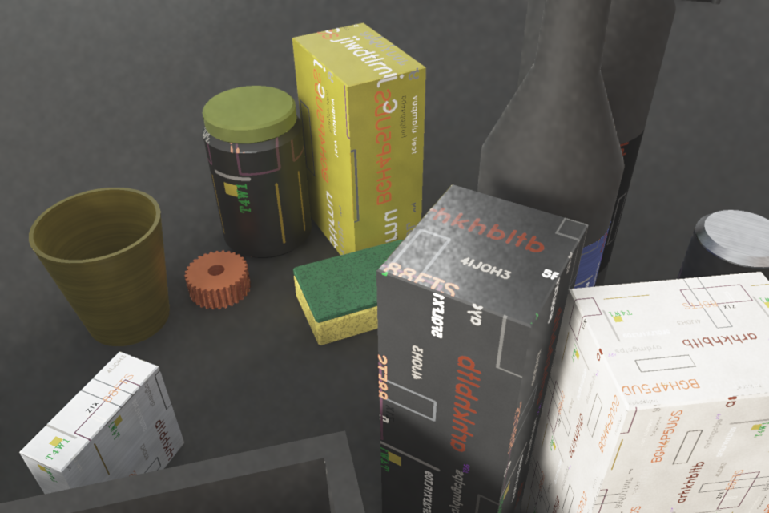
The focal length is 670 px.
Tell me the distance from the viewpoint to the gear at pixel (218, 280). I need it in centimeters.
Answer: I'd estimate 54.0 cm.
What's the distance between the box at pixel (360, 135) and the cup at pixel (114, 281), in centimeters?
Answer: ~20.0 cm
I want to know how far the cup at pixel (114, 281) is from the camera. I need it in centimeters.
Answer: Estimated at 46.3 cm.
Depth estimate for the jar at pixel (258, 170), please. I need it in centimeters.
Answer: The camera is 52.8 cm from the jar at pixel (258, 170).
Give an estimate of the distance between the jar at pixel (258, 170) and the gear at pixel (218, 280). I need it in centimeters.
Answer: ~9.4 cm
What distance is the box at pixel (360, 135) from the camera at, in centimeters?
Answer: Roughly 49.1 cm.
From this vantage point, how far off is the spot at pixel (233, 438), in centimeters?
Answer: 44.8 cm or so.
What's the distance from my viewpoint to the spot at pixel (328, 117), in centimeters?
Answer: Roughly 51.2 cm.
